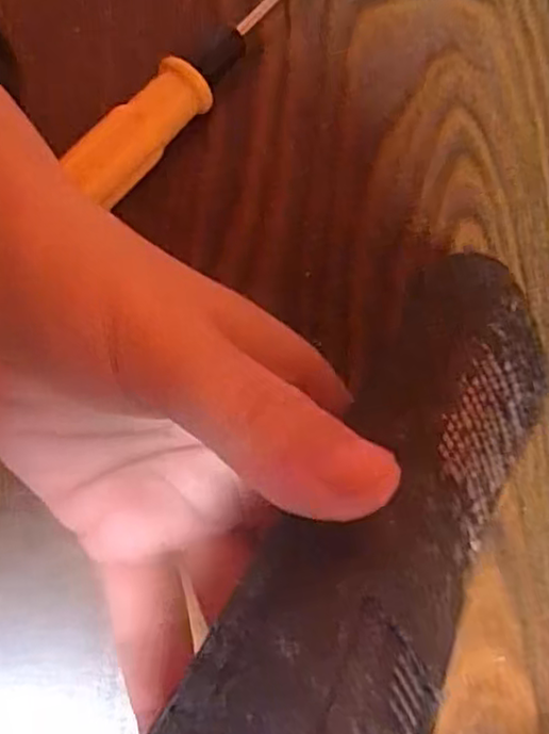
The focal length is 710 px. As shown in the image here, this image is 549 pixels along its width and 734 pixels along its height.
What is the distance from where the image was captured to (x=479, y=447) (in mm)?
145

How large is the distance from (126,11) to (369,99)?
0.12m

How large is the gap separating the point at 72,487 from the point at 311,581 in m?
0.07

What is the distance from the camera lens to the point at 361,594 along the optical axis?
109 millimetres

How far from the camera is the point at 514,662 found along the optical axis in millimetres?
210

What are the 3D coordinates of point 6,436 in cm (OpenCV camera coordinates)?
(-6.0, 1.4, 15.9)

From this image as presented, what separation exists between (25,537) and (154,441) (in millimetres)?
63

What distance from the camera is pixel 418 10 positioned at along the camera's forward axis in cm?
24.1

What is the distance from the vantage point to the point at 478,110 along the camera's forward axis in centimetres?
24.0

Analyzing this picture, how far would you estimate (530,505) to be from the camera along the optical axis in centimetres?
21.8

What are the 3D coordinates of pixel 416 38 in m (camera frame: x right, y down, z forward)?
(0.049, -0.116, 0.238)

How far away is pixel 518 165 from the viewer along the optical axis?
237 mm

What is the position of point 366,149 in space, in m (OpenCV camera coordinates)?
(0.030, -0.074, 0.232)

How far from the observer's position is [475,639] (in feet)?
0.68

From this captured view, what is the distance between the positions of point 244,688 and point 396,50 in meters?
0.21

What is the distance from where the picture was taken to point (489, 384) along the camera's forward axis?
0.484ft
